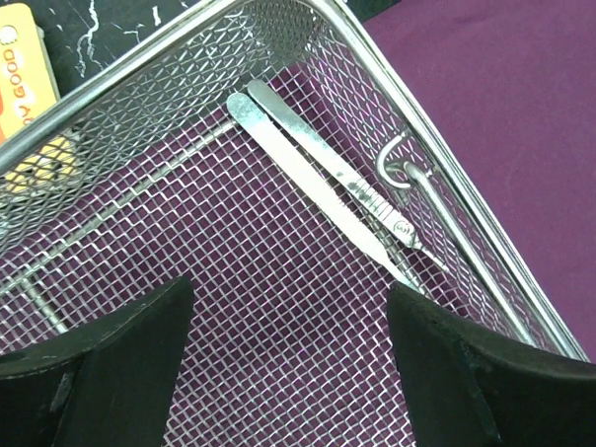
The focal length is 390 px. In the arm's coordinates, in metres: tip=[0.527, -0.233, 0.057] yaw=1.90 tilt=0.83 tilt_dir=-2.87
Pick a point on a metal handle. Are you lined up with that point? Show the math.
Metal handle: pixel (415, 175)
Spot straight below the gripper: (283, 275)
Offset right in the image ≈ 0.038 m
Offset up in the image ≈ 0.041 m
Image right, in the arm's axes = (cos(yaw), sin(yaw)) = (cos(1.90), sin(1.90)) = (-0.323, 0.946)
Image up, in the arm's axes = (-sin(yaw), cos(yaw)) = (-0.946, -0.323)
Move = offset right × image right + offset up × image up = 0.038 × (-0.323, 0.946) + 0.041 × (-0.946, -0.323) = (-0.051, 0.023) m
Goal = tip + move = (0.527, -0.233) + (-0.051, 0.023) = (0.476, -0.210) m
Distance to move = √((-0.051)² + 0.023²) = 0.056 m
Lined up (within 0.02 m)? 0.056 ≥ 0.02, so no
